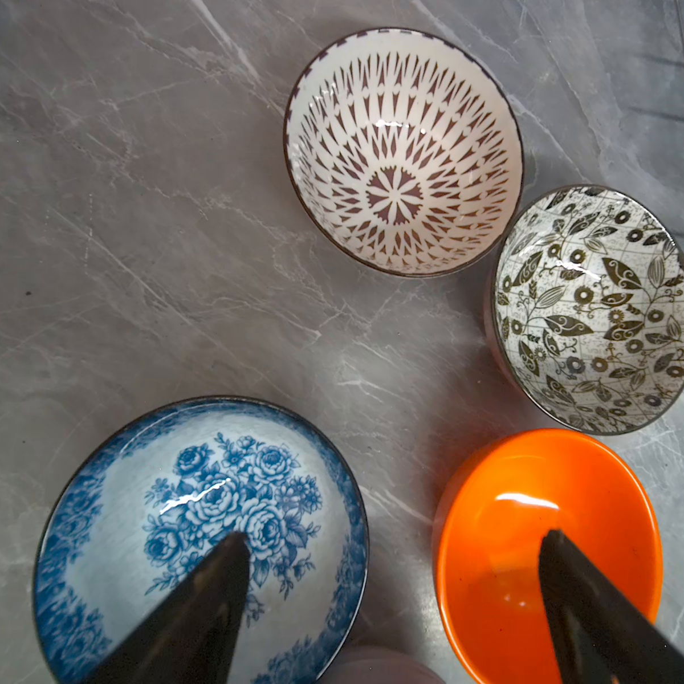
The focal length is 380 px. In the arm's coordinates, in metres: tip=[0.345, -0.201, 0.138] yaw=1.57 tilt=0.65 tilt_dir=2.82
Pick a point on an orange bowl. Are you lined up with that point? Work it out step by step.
Orange bowl: pixel (544, 480)
Where the gripper would land if lowered straight down: (361, 490)
Gap right in the image ≈ 0.097 m
Gap up in the image ≈ -0.005 m (measured parallel to the ground, though from here the point appears above the landing spot)
Image right, in the arm's axes = (cos(yaw), sin(yaw)) = (cos(1.57), sin(1.57)) = (0.001, 1.000)
Image up, in the arm's axes = (-sin(yaw), cos(yaw)) = (-1.000, 0.001)
Move = gap right × image right + gap up × image up = 0.097 × (0.001, 1.000) + (-0.005) × (-1.000, 0.001) = (0.005, 0.097) m
New position = tip + move = (0.345, -0.201) + (0.005, 0.097) = (0.350, -0.104) m
Distance to move = √(0.005² + 0.097²) = 0.097 m
Lined up (within 0.02 m)? 0.097 ≥ 0.02, so no
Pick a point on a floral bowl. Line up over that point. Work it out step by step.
Floral bowl: pixel (217, 466)
Where the gripper would land if lowered straight down: (361, 490)
Gap right in the image ≈ -0.065 m
Gap up in the image ≈ 0.005 m
Image right, in the arm's axes = (cos(yaw), sin(yaw)) = (cos(1.57), sin(1.57)) = (0.001, 1.000)
Image up, in the arm's axes = (-sin(yaw), cos(yaw)) = (-1.000, 0.001)
Move = gap right × image right + gap up × image up = -0.065 × (0.001, 1.000) + 0.005 × (-1.000, 0.001) = (-0.005, -0.065) m
New position = tip + move = (0.345, -0.201) + (-0.005, -0.065) = (0.340, -0.266) m
Distance to move = √((-0.005)² + (-0.065)²) = 0.065 m
Lined up already (within 0.02 m)? 0.065 ≥ 0.02, so no
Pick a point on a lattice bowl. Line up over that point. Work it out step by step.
Lattice bowl: pixel (403, 148)
Where the gripper would land if lowered straight down: (361, 490)
Gap right in the image ≈ 0.028 m
Gap up in the image ≈ 0.168 m
Image right, in the arm's axes = (cos(yaw), sin(yaw)) = (cos(1.57), sin(1.57)) = (0.001, 1.000)
Image up, in the arm's axes = (-sin(yaw), cos(yaw)) = (-1.000, 0.001)
Move = gap right × image right + gap up × image up = 0.028 × (0.001, 1.000) + 0.168 × (-1.000, 0.001) = (-0.168, 0.028) m
New position = tip + move = (0.345, -0.201) + (-0.168, 0.028) = (0.177, -0.173) m
Distance to move = √((-0.168)² + 0.028²) = 0.170 m
Lined up already (within 0.02 m)? 0.170 ≥ 0.02, so no
